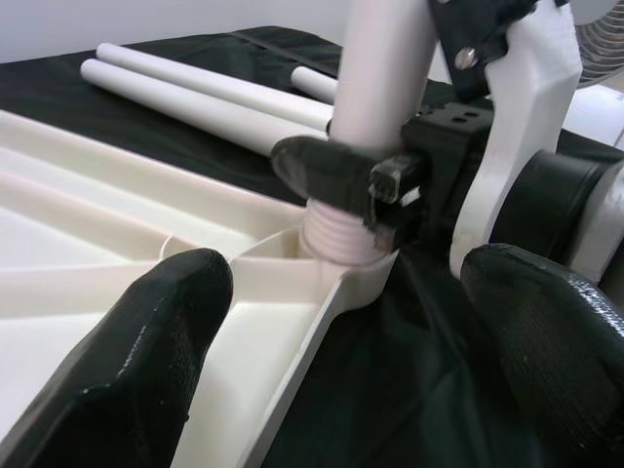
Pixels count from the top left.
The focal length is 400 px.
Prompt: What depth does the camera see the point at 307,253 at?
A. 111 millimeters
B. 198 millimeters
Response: B

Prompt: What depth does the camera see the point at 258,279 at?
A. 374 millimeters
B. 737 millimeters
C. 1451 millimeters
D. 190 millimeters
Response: D

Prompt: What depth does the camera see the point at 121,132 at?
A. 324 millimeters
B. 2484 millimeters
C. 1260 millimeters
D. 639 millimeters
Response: A

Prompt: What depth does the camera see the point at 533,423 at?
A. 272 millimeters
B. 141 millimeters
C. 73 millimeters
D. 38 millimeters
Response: C

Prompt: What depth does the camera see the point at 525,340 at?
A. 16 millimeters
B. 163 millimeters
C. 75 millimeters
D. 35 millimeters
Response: C

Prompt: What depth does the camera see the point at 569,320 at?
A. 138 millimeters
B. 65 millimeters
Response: B

